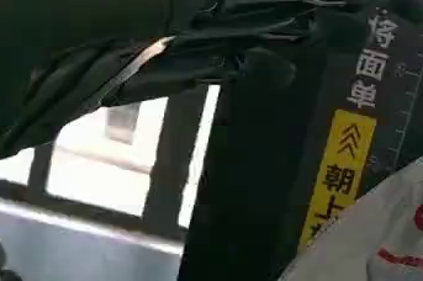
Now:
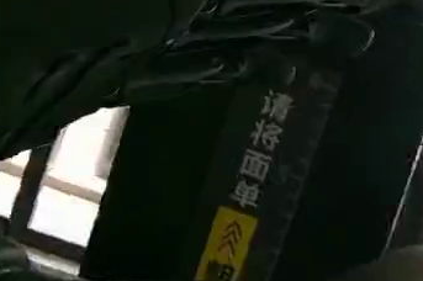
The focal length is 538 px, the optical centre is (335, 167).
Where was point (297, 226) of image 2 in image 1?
[417, 124]
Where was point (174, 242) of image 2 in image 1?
[290, 148]
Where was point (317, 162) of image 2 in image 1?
out of view
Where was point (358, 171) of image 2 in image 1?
out of view
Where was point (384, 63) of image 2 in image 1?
out of view
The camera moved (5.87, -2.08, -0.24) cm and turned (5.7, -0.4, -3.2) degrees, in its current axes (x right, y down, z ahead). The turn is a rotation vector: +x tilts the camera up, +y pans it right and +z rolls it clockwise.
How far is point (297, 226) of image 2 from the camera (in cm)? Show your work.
Same point in image 1: (417, 124)
Lens distortion: small
Without the rotation = (417, 124) rotated by (-5.7, 0.4, 3.2) degrees = (421, 182)
Parallax in x = 421 - 297 = 124 px
Pixels from centre = 421 - 335 = 86 px
Depth = (focal length * move right - pixels from centre * move ahead) / parallax = (538 * 5.87 - 86 * (-0.24)) / 124 = (3158.06 - (-20.64)) / 124 = 3178.7 / 124 = 25.6 cm
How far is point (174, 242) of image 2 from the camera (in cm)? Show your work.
Same point in image 1: (290, 148)
Lens distortion: small
Without the rotation = (290, 148) rotated by (-5.7, 0.4, 3.2) degrees = (293, 199)
Parallax in x = 293 - 174 = 119 px
Pixels from centre = 293 - 335 = -42 px
Depth = (focal length * move right - pixels from centre * move ahead) / parallax = (538 * 5.87 - (-42) * (-0.24)) / 119 = (3158.06 - 10.08) / 119 = 3147.98 / 119 = 26.5 cm
